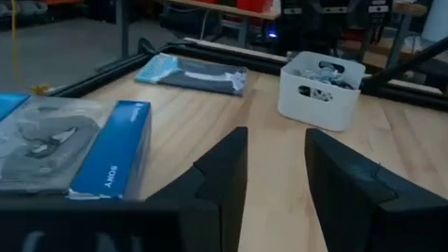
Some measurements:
the bin seen at (x=320, y=91) sideways distance from gripper:
Right: 10.0 cm.
fingers to the bin seen at (x=320, y=91) forward along the tool axis:
37.7 cm.
